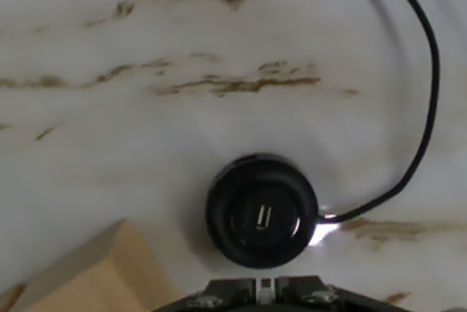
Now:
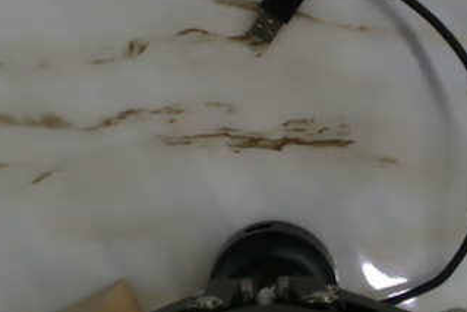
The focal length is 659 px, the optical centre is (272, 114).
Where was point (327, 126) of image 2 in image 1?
[297, 67]
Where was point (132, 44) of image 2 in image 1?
[120, 6]
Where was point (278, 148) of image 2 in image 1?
[256, 90]
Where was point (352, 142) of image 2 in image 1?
[319, 79]
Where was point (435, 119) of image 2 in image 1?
[388, 53]
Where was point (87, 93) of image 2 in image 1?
[81, 53]
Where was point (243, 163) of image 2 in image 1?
[227, 105]
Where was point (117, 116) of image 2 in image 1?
[111, 72]
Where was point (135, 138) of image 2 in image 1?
[128, 90]
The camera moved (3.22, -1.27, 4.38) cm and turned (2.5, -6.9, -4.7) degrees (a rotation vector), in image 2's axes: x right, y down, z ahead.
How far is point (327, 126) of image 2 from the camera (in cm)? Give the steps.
Same point in image 1: (297, 67)
Lens distortion: small
With the camera's turn undone = (297, 67) rotated by (-2.5, 6.9, 4.7) degrees = (380, 101)
Shift in x = 380 − 327 = 53 px
Pixels from centre = 380 − 272 = 108 px
Depth = (focal length × move right − pixels from centre × move ahead) ÷ shift = (659 × 3.22 − 108 × 4.38) ÷ 53 = (2121.98 − 473.04) ÷ 53 = 1648.94 ÷ 53 = 31.1 cm
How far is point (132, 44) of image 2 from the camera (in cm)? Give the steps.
Same point in image 1: (120, 6)
Lens distortion: small
With the camera's turn undone = (120, 6) rotated by (-2.5, 6.9, 4.7) degrees = (210, 29)
Shift in x = 210 − 132 = 78 px
Pixels from centre = 210 − 272 = -62 px
Depth = (focal length × move right − pixels from centre × move ahead) ÷ shift = (659 × 3.22 − (-62) × 4.38) ÷ 78 = (2121.98 − (-271.56)) ÷ 78 = 2393.54 ÷ 78 = 30.7 cm
